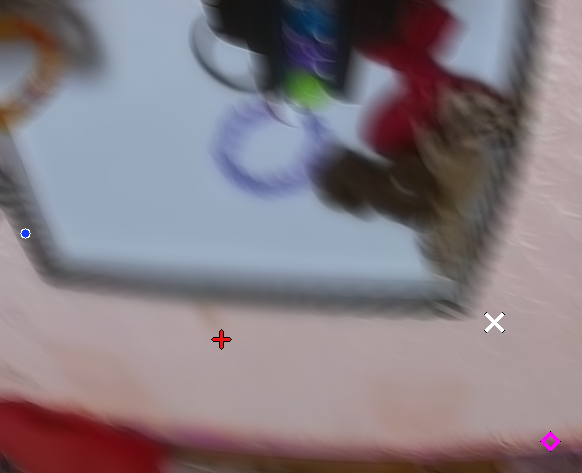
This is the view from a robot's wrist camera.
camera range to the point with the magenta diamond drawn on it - 56 cm
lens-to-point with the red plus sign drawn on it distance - 46 cm
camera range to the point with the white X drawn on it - 39 cm
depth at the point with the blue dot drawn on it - 33 cm
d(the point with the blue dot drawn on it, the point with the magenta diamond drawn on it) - 65 cm
